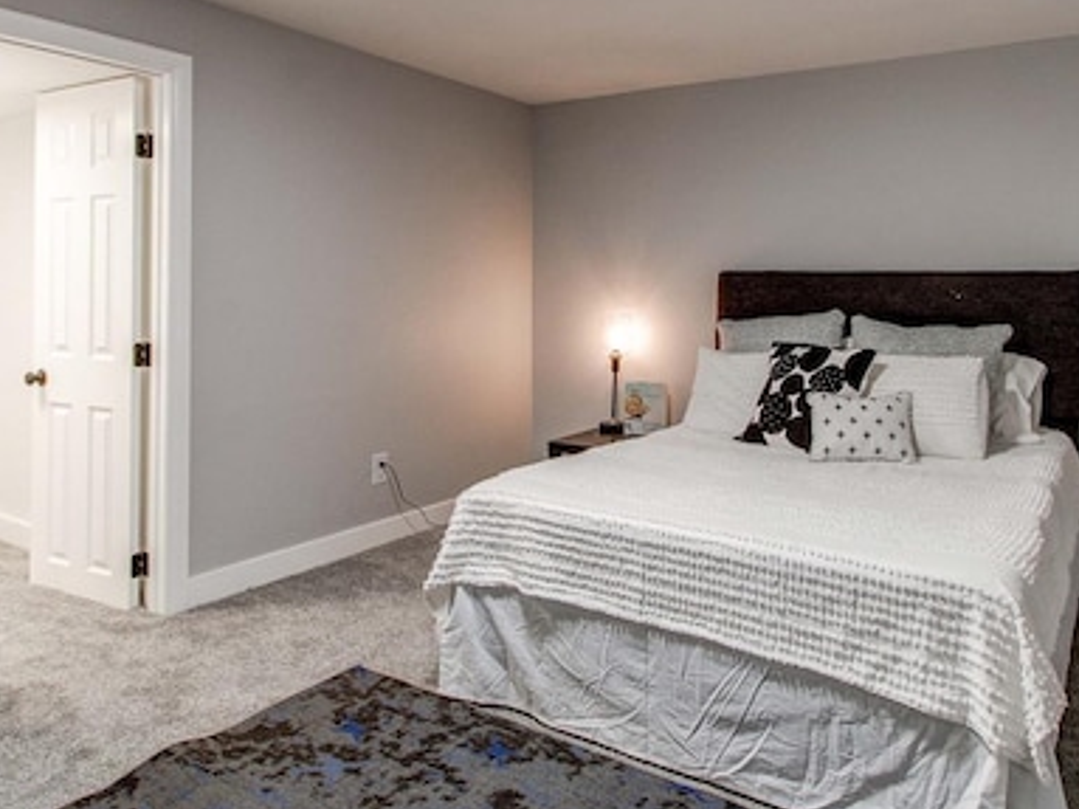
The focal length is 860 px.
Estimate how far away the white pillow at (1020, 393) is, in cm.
339.8
